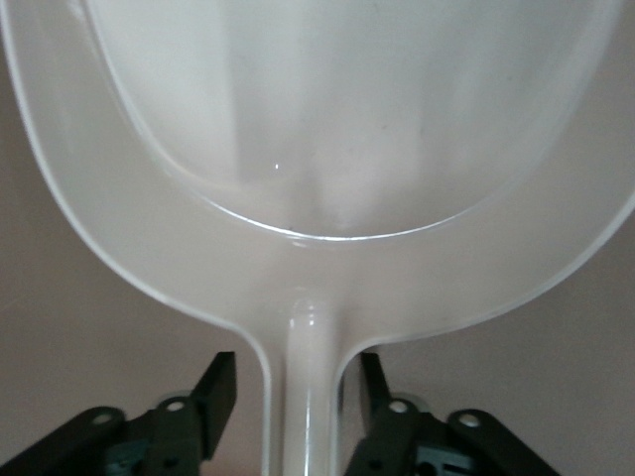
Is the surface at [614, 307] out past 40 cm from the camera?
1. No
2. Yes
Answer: 1.
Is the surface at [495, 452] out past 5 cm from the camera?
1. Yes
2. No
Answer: 1.
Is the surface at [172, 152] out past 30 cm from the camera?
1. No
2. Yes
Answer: 1.
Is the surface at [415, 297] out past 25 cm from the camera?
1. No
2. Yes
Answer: 1.
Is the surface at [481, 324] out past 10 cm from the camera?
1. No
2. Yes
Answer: 2.
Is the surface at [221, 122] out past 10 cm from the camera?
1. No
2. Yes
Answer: 2.
